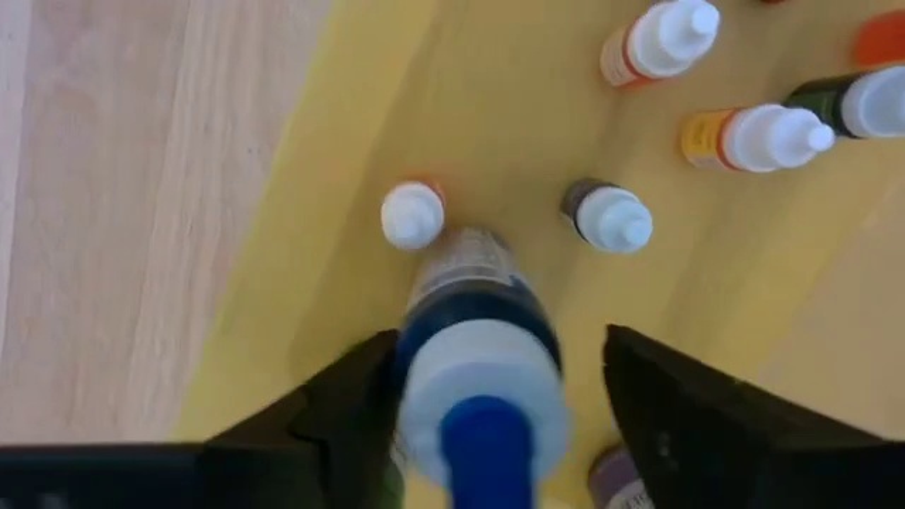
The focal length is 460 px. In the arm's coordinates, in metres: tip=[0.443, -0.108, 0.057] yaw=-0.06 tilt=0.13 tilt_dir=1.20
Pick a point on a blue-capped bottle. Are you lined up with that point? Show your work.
Blue-capped bottle: at (482, 341)
Spot straight below the gripper: (498, 338)
Error right in the picture ≈ -0.007 m
Error up in the picture ≈ 0.012 m
Picture right, in the arm's axes = (cos(yaw), sin(yaw)) = (cos(-0.06), sin(-0.06)) = (0.998, -0.060)
Picture up, in the arm's axes = (-sin(yaw), cos(yaw)) = (0.060, 0.998)
Move = error right × picture right + error up × picture up = -0.007 × (0.998, -0.060) + 0.012 × (0.060, 0.998) = (-0.006, 0.012) m
Goal = tip + move = (0.443, -0.108) + (-0.006, 0.012) = (0.437, -0.096) m
Distance to move = √((-0.006)² + 0.012²) = 0.013 m
Lined up (within 0.02 m)? 0.013 < 0.02, so yes
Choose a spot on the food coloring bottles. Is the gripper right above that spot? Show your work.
Food coloring bottles: at (736, 135)
Spot straight below the gripper: (498, 338)
Error right in the picture ≈ 0.069 m
Error up in the picture ≈ 0.048 m
Picture right, in the arm's axes = (cos(yaw), sin(yaw)) = (cos(-0.06), sin(-0.06)) = (0.998, -0.060)
Picture up, in the arm's axes = (-sin(yaw), cos(yaw)) = (0.060, 0.998)
Move = error right × picture right + error up × picture up = 0.069 × (0.998, -0.060) + 0.048 × (0.060, 0.998) = (0.072, 0.044) m
Goal = tip + move = (0.443, -0.108) + (0.072, 0.044) = (0.515, -0.064) m
Distance to move = √(0.072² + 0.044²) = 0.084 m
Lined up (within 0.02 m)? 0.084 ≥ 0.02, so no
